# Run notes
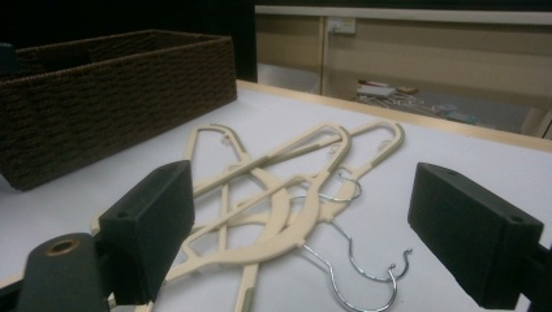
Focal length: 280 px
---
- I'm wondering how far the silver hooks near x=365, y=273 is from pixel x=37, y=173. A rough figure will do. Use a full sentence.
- The direct distance between pixel x=37, y=173 and the silver hooks near x=365, y=273 works out to 38 centimetres.
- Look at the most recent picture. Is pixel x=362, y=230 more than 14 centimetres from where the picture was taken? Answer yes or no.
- yes
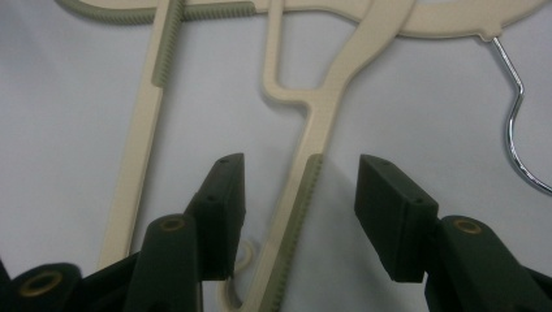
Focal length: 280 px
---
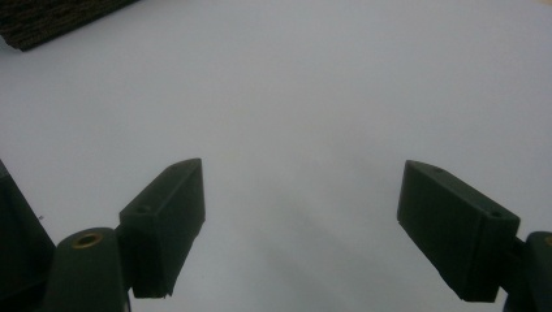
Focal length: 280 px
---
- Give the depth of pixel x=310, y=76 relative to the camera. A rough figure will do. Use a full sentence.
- The depth at pixel x=310, y=76 is 27 centimetres.
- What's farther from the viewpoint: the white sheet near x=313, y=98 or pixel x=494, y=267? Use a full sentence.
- Of the white sheet near x=313, y=98 and pixel x=494, y=267, the more remote from the camera is the white sheet near x=313, y=98.
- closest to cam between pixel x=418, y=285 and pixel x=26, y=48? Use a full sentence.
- Of the two, pixel x=418, y=285 and pixel x=26, y=48, the one nearest the camera is pixel x=418, y=285.
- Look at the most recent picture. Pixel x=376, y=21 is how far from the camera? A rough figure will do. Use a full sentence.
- Pixel x=376, y=21 has a depth from the camera of 31 centimetres.
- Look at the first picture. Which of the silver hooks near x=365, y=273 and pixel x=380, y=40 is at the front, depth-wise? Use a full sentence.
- Checking the silver hooks near x=365, y=273 against pixel x=380, y=40, the one with less depth is the silver hooks near x=365, y=273.
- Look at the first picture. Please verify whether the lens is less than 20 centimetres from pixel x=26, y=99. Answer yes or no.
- no
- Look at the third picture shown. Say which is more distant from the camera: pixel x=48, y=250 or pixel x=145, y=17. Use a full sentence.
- Of pixel x=48, y=250 and pixel x=145, y=17, the one with the larger depth is pixel x=145, y=17.
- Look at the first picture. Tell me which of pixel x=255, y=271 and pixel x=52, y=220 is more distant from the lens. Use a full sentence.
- Ranking pixel x=255, y=271 and pixel x=52, y=220 by depth, the farther comes out as pixel x=52, y=220.
